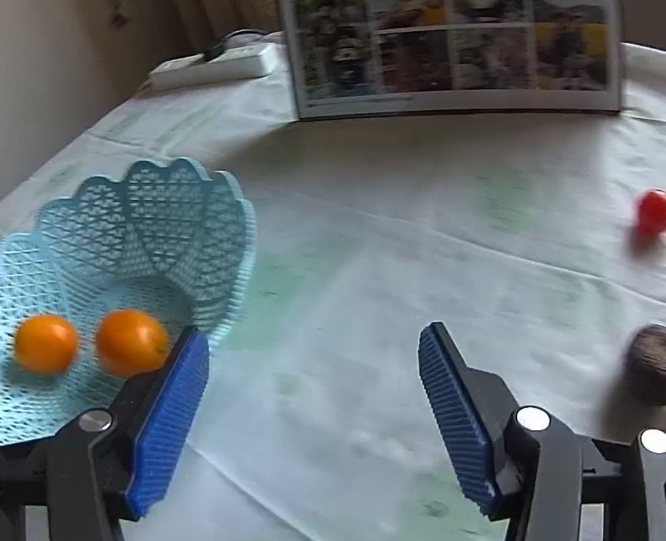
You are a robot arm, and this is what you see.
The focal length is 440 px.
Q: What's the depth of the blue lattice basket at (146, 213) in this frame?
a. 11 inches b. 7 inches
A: a
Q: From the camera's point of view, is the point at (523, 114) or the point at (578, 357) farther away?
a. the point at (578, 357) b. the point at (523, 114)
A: b
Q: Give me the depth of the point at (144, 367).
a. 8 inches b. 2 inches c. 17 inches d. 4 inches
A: a
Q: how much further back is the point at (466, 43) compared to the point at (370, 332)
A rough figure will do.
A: 4 inches
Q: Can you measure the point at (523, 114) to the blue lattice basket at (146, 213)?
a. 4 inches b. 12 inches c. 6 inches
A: b
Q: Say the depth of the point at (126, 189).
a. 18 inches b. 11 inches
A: b
